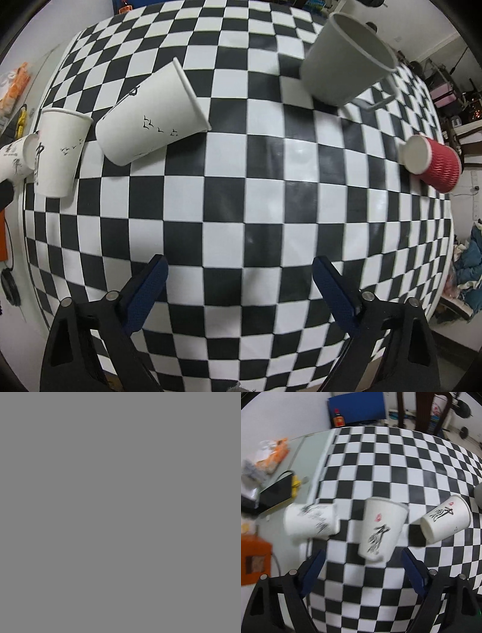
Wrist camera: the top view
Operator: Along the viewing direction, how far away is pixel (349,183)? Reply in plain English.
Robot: Around 17.8 cm.
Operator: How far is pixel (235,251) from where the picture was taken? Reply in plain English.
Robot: Pixel (235,251) sits about 16.5 cm away.
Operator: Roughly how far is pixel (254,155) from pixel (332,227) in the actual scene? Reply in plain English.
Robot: Around 10.9 cm, point to point.
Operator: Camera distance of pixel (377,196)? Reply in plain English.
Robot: The depth is 18.3 cm.
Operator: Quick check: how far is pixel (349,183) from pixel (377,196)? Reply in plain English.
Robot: They're about 5.2 cm apart.
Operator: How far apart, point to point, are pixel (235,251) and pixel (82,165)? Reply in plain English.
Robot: It's about 19.4 cm.
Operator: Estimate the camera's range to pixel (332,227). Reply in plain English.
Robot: About 17.5 cm.
